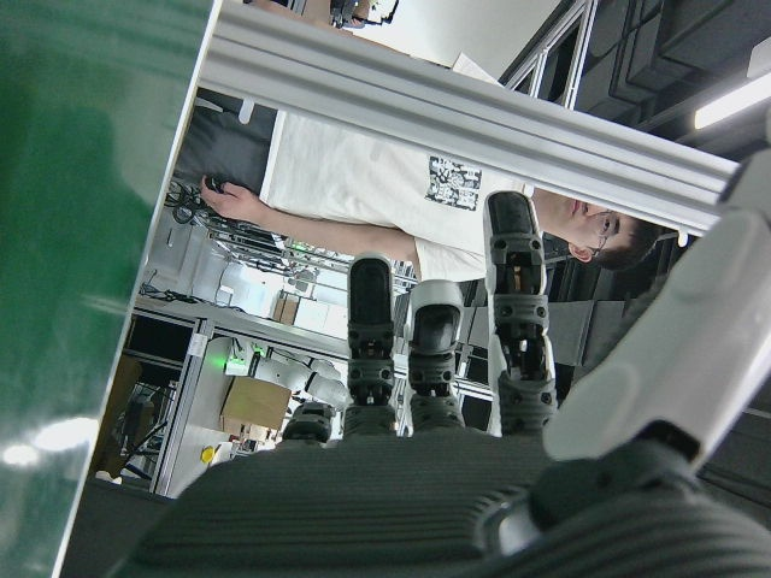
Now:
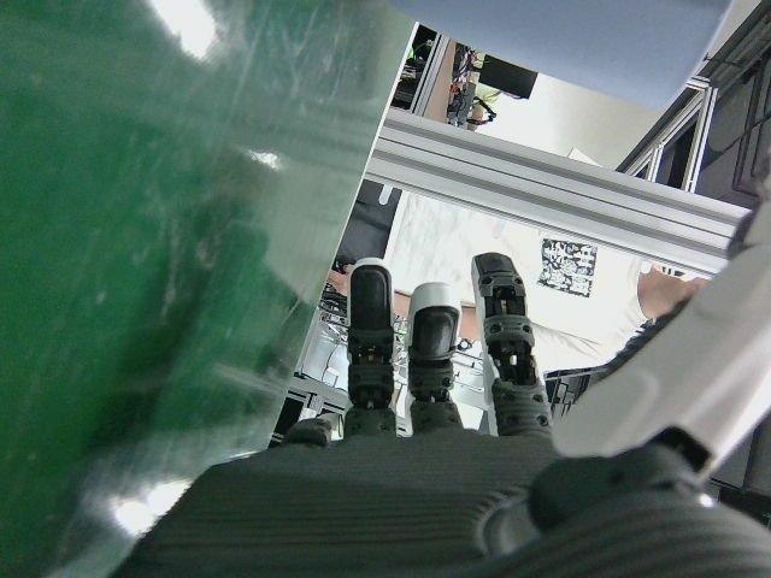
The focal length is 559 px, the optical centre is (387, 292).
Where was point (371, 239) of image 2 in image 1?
[250, 153]
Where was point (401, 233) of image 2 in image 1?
[282, 147]
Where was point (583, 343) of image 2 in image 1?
[470, 256]
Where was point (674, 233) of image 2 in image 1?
[557, 154]
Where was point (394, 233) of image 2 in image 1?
[274, 147]
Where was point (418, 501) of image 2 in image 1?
on the gripper
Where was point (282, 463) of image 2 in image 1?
on the gripper
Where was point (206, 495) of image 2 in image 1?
on the gripper
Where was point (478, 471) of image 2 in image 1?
on the gripper
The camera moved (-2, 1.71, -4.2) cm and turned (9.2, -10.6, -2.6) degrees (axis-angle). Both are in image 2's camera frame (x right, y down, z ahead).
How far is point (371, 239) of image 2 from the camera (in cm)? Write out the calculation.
Same point in image 1: (250, 153)
Lens distortion: small
Without the rotation = (250, 153) rotated by (-9.2, 10.6, 2.6) degrees = (362, 245)
Parallax in x = 362 - 371 = -9 px, too small to triangulate
Estimated depth ≈ 125.1 cm
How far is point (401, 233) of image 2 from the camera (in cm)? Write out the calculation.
Same point in image 1: (282, 147)
Lens distortion: small
Without the rotation = (282, 147) rotated by (-9.2, 10.6, 2.6) degrees = (393, 239)
Parallax in x = 393 - 401 = -8 px, too small to triangulate
Estimated depth ≈ 122.0 cm
